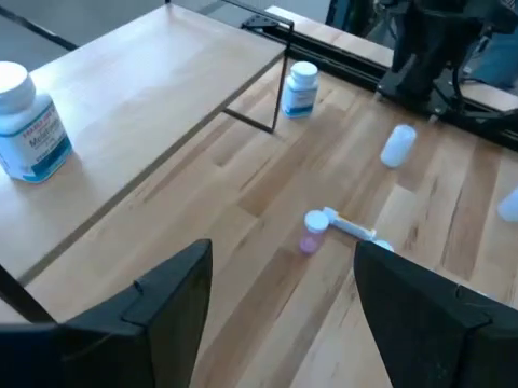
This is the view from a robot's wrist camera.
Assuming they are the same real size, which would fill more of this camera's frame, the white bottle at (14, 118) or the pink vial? The white bottle
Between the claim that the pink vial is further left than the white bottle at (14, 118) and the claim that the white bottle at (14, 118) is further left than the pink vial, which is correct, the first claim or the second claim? The second claim
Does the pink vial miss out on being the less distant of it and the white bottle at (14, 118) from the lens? Yes
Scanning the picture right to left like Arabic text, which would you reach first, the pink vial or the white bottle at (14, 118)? The pink vial
